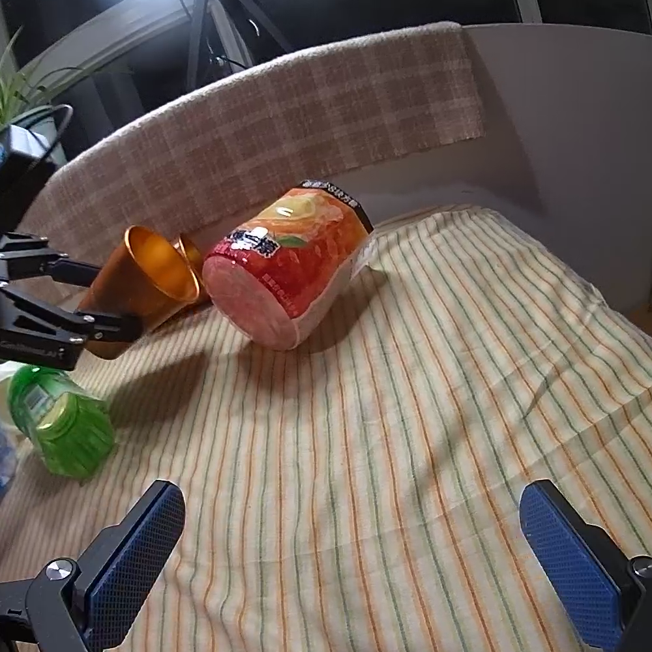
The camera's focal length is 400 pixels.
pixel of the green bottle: x=60, y=416
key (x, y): Can't see any key
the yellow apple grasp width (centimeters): Not in the image
